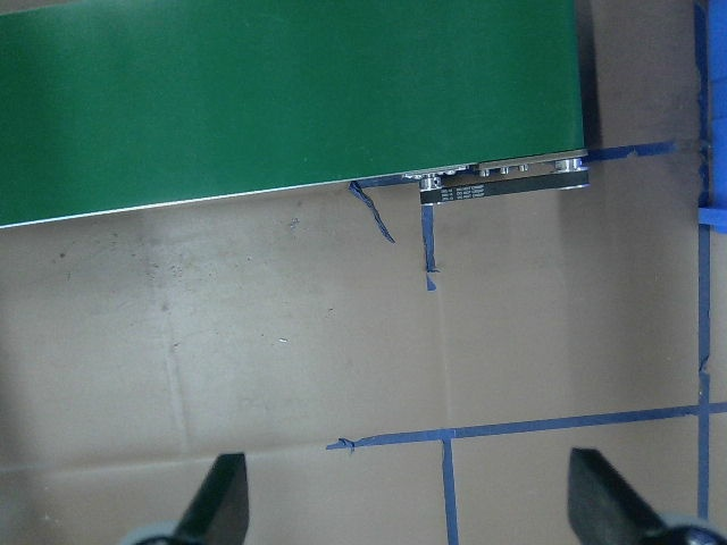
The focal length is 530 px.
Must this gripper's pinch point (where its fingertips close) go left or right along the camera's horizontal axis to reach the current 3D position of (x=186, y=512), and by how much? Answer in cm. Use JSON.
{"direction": "left", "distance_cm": 5.0}

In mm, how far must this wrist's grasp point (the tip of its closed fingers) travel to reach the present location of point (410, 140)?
273

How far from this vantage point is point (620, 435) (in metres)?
0.491

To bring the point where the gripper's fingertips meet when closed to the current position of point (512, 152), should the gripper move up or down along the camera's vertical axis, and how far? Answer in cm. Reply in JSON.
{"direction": "up", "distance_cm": 14.4}

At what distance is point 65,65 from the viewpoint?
0.385 meters

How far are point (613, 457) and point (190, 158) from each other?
0.457 m

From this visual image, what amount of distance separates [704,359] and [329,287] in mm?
346

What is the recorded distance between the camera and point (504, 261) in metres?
0.469

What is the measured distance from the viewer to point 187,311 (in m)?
0.483

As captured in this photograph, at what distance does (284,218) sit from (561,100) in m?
0.242

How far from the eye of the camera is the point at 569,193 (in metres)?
0.458

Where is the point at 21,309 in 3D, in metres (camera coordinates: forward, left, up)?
(0.486, 0.318, -0.034)

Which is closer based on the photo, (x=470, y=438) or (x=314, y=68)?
(x=314, y=68)

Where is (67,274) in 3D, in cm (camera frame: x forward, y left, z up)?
(48.0, 27.1, -0.1)

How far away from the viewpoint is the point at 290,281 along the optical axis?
47.7 centimetres

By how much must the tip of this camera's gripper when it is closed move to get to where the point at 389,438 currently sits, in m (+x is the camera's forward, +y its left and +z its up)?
(0.337, -0.010, -0.099)

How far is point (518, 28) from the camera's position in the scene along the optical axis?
37.3cm

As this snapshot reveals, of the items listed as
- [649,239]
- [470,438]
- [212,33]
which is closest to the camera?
[212,33]

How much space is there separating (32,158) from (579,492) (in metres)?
0.425

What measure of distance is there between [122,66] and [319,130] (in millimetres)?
151

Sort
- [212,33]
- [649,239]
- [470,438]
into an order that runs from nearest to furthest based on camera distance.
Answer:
[212,33], [649,239], [470,438]

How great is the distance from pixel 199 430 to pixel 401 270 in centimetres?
24.5

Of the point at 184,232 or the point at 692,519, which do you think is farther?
the point at 692,519

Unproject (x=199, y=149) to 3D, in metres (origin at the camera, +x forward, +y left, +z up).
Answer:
(0.390, 0.123, 0.091)

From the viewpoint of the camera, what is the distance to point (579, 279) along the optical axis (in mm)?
470

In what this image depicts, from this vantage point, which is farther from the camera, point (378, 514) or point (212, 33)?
point (378, 514)

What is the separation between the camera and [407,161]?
0.386 meters
